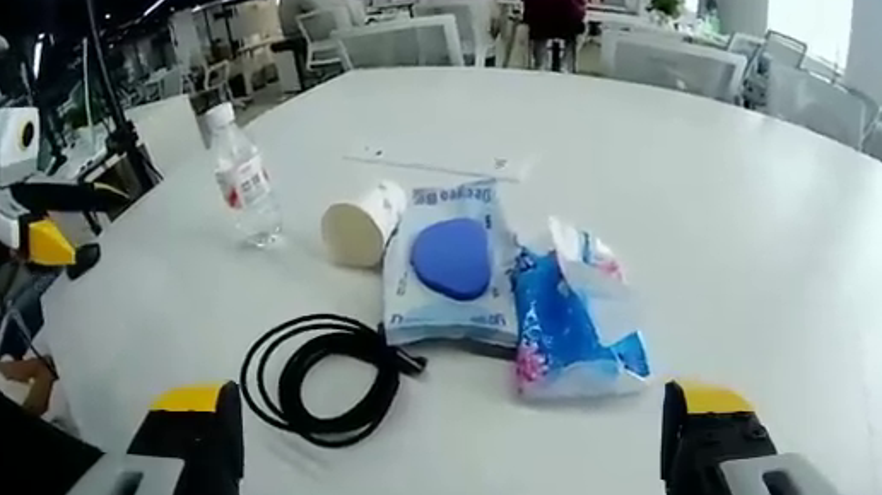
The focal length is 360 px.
Prompt: Setting something down next to the paper cup but not between the blue printed tissue pack at pixel (582, 349) and the paper cup, which side of the paper cup should it go, left or right?
Response: left

Prompt: Leave the leftmost of the two items and take the other. Which one gets taken, the paper cup or the blue printed tissue pack at pixel (582, 349)?
Response: the blue printed tissue pack

Prompt: In the OpenGL convention, where the camera looks down the negative z axis, which object has a z value nearer to zero, the blue printed tissue pack at pixel (582, 349) or the paper cup?
Response: the blue printed tissue pack

